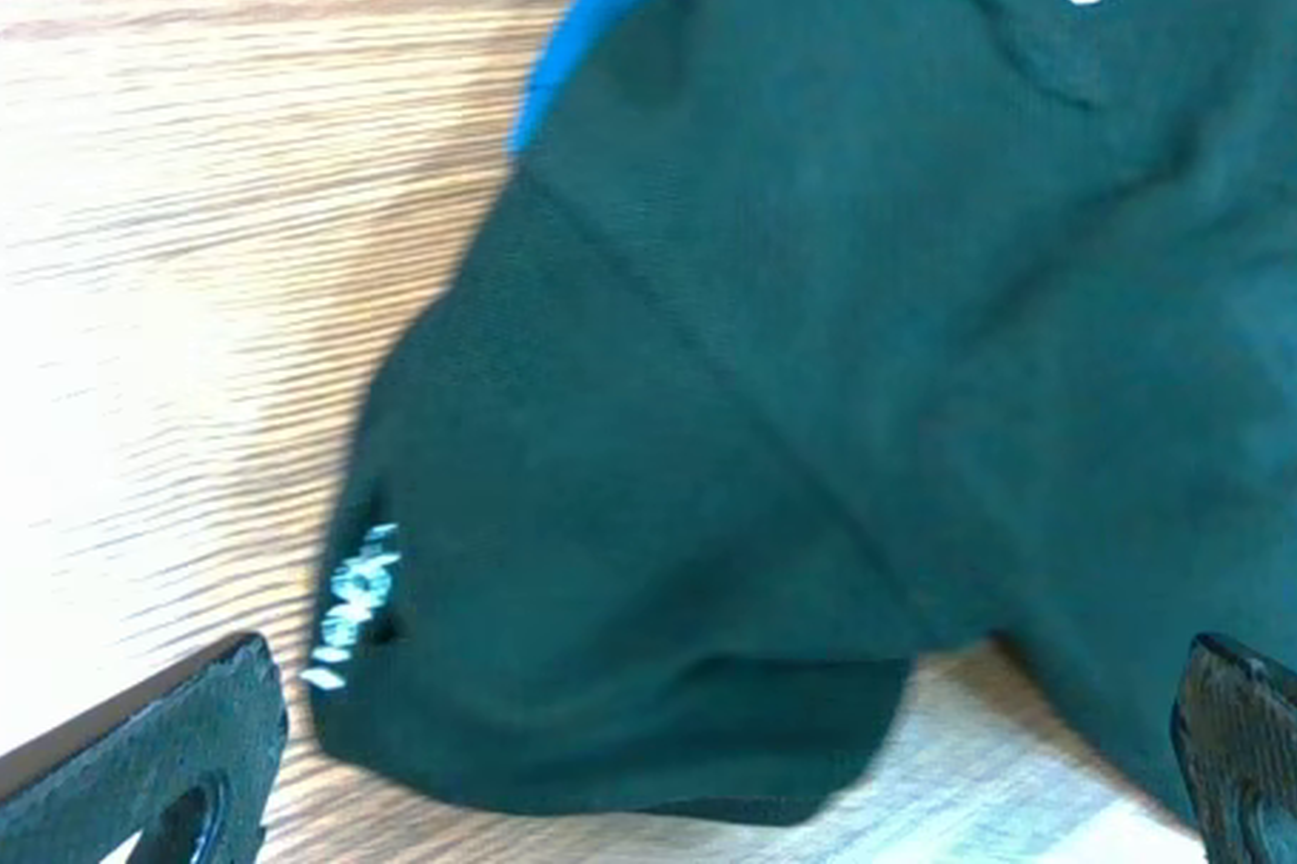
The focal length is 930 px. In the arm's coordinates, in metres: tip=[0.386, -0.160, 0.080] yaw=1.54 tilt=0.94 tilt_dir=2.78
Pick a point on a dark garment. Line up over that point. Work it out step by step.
Dark garment: pixel (1269, 280)
Spot straight below the gripper: (573, 703)
Offset right in the image: about 0.230 m
Offset up in the image: about 0.137 m
Image right, in the arm's axes = (cos(yaw), sin(yaw)) = (cos(1.54), sin(1.54)) = (0.031, 1.000)
Image up, in the arm's axes = (-sin(yaw), cos(yaw)) = (-1.000, 0.031)
Move = offset right * image right + offset up * image up = 0.230 * (0.031, 1.000) + 0.137 * (-1.000, 0.031) = (-0.130, 0.234) m
Goal = tip + move = (0.386, -0.160) + (-0.130, 0.234) = (0.256, 0.074) m
Length of the move = sqrt((-0.130)^2 + 0.234^2) = 0.268 m
Lined up before the move (within 0.02 m)? 0.268 >= 0.02, so no
